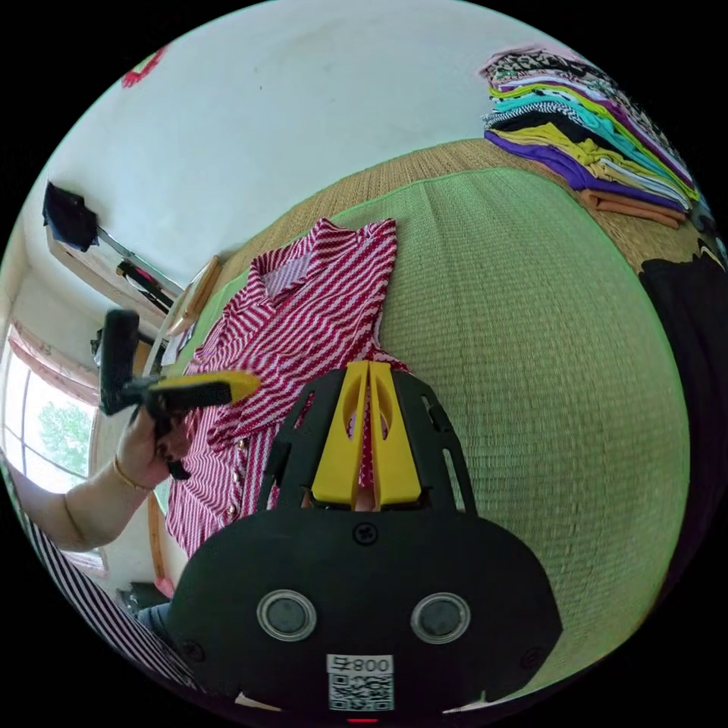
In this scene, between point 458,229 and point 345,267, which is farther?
point 345,267

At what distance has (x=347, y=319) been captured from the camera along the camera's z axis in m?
0.268

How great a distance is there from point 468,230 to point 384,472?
0.305 metres

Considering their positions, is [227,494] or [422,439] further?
[227,494]

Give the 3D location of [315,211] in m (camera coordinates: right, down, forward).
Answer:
(-0.137, -0.456, 0.512)

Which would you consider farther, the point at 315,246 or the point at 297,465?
the point at 315,246

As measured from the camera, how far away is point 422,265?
9.51 inches

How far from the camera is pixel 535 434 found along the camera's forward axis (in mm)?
125

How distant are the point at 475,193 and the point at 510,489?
0.407 meters

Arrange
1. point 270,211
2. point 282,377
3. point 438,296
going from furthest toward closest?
point 270,211
point 282,377
point 438,296

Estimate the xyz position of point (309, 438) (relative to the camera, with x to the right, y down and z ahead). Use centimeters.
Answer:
(-2.0, 2.5, 7.5)

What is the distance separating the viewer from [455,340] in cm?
18.6

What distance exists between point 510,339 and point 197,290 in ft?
3.610

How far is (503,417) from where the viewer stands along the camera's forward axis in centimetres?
14.2

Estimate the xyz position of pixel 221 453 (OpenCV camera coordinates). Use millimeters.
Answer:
(-242, 141, 300)

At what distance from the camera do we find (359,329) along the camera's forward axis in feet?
0.753

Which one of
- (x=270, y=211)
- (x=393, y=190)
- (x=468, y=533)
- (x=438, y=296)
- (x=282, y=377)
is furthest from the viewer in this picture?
(x=270, y=211)

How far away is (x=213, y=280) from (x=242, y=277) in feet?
1.312

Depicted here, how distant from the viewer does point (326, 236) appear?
34.6 centimetres

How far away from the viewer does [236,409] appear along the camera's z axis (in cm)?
30.0

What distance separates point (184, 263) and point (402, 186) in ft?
4.080

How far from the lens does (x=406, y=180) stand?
1.211 ft

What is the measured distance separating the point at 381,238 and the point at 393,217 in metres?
0.085
